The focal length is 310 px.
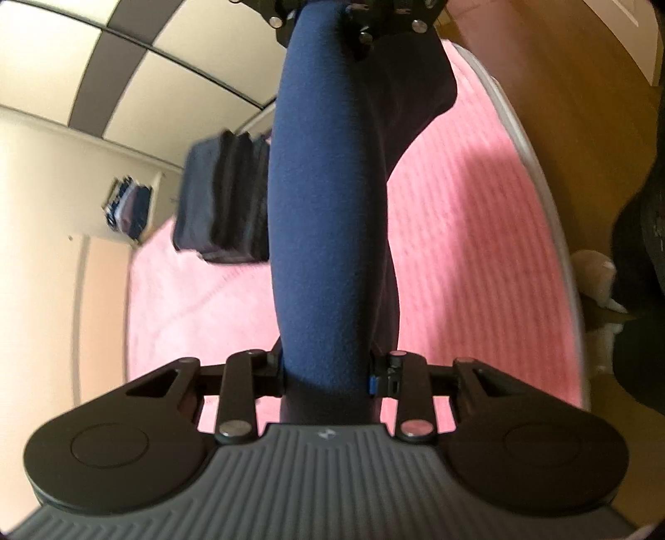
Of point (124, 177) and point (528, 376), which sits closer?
point (528, 376)

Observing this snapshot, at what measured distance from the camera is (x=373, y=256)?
0.11m

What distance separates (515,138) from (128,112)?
1.95 metres

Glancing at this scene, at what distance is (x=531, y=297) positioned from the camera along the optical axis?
356 mm

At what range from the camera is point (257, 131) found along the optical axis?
5.922ft

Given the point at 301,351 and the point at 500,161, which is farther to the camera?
the point at 500,161

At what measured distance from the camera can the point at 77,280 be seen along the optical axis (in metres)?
1.36

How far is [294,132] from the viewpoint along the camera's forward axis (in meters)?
0.11

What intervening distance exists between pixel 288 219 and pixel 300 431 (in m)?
0.08

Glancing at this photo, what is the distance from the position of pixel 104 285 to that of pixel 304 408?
6.189 ft

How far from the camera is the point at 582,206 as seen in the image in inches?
28.58

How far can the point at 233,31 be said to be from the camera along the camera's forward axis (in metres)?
1.10

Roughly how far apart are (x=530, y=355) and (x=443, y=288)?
17.4 cm

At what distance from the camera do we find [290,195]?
0.378ft

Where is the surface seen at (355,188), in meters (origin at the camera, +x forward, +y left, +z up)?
(0.108, -0.011, 0.028)

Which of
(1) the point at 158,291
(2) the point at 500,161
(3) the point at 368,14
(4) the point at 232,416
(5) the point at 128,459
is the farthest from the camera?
(1) the point at 158,291

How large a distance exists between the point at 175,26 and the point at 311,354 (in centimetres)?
159.8

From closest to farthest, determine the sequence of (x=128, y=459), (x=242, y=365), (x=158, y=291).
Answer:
1. (x=128, y=459)
2. (x=242, y=365)
3. (x=158, y=291)

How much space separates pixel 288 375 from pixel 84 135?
2.27 metres

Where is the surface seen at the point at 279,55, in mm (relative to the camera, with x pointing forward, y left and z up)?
(1310, 240, 1081)

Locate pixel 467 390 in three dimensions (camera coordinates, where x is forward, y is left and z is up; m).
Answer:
(0.076, -0.040, -0.035)

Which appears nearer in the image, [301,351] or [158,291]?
[301,351]

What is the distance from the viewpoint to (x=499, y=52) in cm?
94.9
